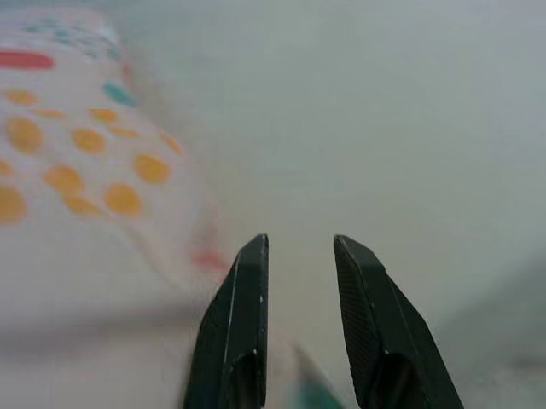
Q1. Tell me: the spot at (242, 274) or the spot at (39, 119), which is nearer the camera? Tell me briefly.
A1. That's the spot at (242, 274).

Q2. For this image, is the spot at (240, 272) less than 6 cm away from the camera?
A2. No.

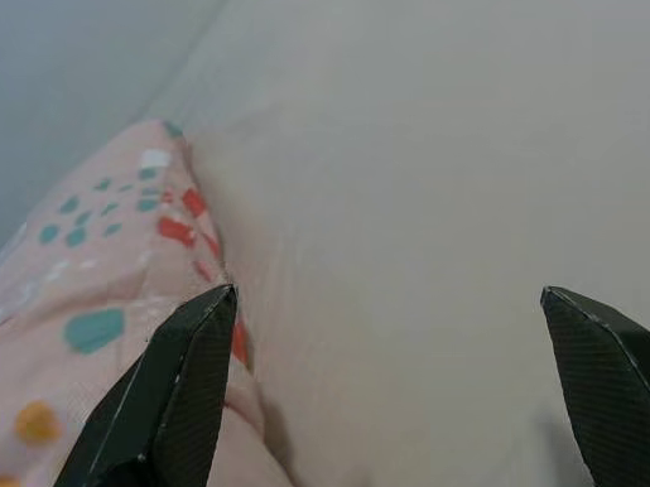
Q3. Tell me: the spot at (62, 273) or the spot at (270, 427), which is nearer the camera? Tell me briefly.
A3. That's the spot at (270, 427).

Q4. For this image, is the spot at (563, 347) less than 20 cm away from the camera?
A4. Yes.

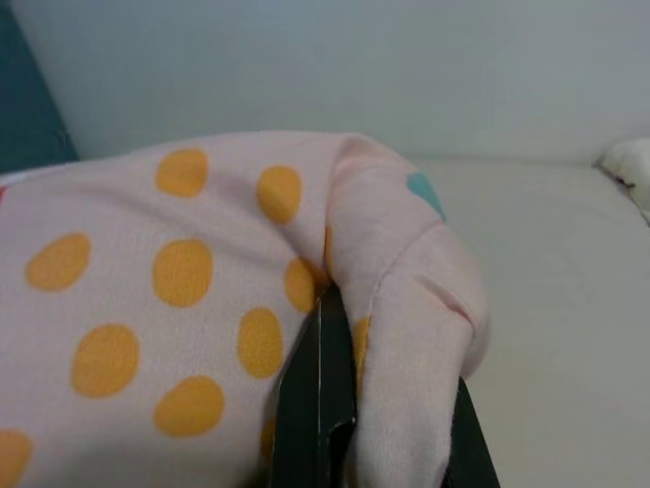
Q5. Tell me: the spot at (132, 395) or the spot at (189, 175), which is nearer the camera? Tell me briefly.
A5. That's the spot at (132, 395).

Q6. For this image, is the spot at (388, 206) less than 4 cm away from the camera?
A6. No.

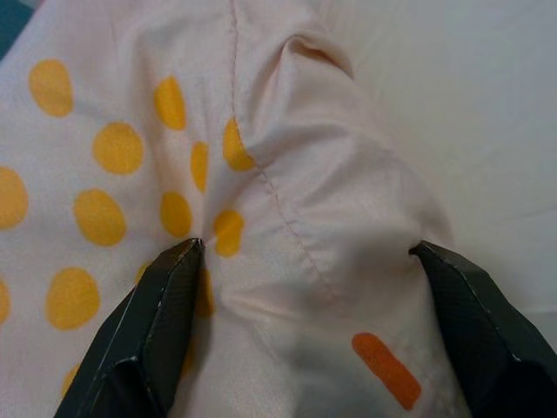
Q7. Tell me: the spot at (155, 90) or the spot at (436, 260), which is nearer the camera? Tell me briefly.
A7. That's the spot at (436, 260).

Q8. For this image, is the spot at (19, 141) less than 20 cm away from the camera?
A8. Yes.

